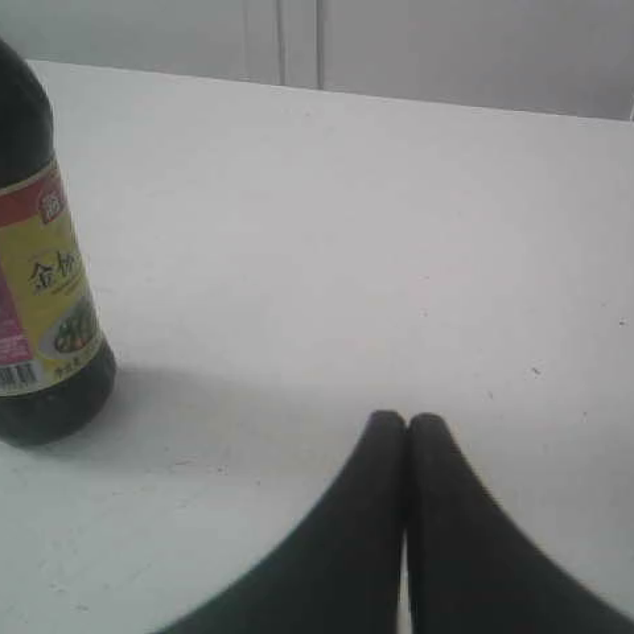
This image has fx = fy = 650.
Align with the bottle @ (48, 353): left or right?
Options: right | left
left
How far in the gripper's pointing direction does the bottle @ (48, 353) lie beyond the fingertips?
Options: 5 centimetres | 8 centimetres | 16 centimetres
16 centimetres
